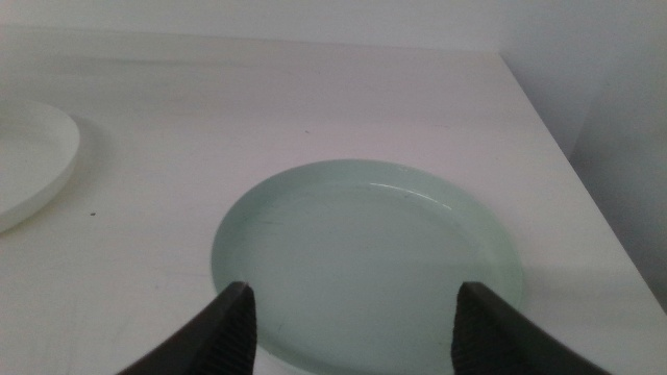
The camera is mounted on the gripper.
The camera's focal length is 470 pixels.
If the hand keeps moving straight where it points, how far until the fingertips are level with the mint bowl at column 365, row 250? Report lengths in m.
Approx. 0.180m.

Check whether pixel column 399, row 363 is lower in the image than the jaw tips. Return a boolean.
True.

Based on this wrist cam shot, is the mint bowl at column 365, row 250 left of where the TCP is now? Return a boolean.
False

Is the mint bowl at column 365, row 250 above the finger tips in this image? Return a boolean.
True.

